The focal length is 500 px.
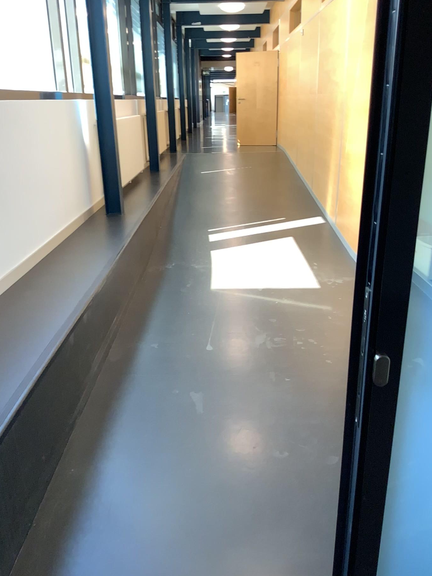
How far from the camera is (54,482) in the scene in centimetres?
213

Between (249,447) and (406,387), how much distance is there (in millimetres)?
1382

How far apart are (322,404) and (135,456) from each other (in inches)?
39.7

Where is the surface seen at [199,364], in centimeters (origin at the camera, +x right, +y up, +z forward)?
(-10, -46, 308)

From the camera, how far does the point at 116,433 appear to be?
2450 mm

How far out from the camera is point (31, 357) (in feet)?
7.10

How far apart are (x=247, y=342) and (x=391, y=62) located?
2.60 meters

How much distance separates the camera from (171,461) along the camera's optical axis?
2.25 metres

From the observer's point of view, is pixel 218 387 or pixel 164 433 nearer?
pixel 164 433

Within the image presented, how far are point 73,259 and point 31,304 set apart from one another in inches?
33.7

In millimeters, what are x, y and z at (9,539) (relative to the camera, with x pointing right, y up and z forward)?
(-711, -869, 1747)

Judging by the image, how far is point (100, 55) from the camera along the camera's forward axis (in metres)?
4.48

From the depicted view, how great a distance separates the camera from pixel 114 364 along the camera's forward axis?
3.08 meters

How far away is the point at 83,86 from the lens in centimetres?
446

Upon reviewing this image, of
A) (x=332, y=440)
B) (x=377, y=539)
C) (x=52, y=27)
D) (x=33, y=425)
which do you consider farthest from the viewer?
(x=52, y=27)

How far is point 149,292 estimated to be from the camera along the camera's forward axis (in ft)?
13.7

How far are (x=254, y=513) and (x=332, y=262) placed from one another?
3.20 m

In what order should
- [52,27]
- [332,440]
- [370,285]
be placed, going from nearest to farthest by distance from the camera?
[370,285], [332,440], [52,27]

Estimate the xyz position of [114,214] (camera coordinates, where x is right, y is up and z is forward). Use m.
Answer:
(-0.98, 0.70, 4.83)

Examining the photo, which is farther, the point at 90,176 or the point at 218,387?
the point at 90,176

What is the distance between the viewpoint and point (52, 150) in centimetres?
374

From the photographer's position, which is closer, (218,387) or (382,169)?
(382,169)

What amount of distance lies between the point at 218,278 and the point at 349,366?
3.35 meters
